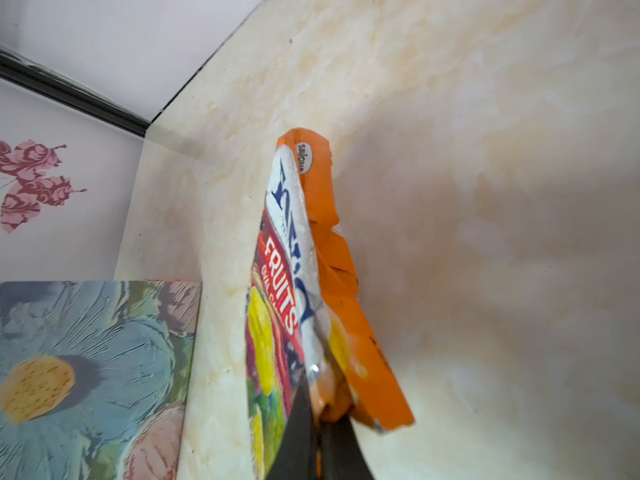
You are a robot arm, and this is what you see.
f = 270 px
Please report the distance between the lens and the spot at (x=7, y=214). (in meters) 0.50 meters.
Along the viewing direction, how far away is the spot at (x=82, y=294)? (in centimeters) 22 centimeters.
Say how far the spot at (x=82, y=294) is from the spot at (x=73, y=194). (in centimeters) 51 centimeters.
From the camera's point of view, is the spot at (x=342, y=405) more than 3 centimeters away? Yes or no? Yes.
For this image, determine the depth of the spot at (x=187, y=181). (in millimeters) 386 millimeters.
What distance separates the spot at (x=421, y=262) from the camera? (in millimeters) 142 millimeters.
